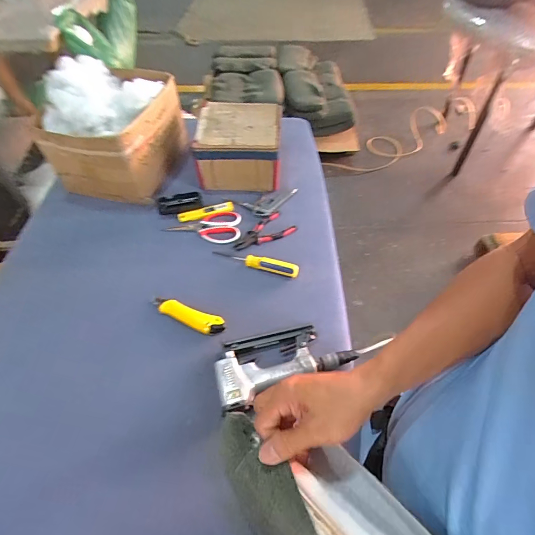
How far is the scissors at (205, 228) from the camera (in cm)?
80.7
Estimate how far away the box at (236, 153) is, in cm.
90.4
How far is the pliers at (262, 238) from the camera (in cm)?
79.4
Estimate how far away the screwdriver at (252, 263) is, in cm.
73.8
